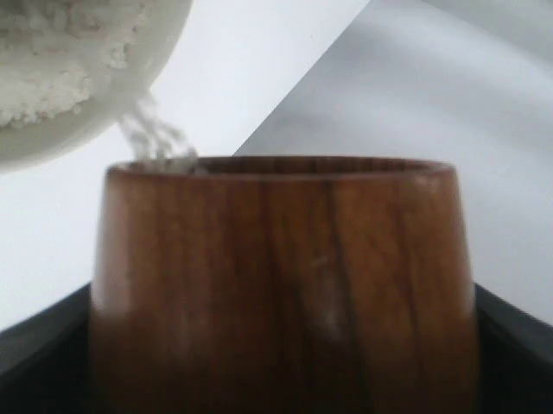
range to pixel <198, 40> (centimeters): 26.6
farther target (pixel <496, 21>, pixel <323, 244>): pixel <496, 21>
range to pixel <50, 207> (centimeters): 23.8
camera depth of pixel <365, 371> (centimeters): 6.7
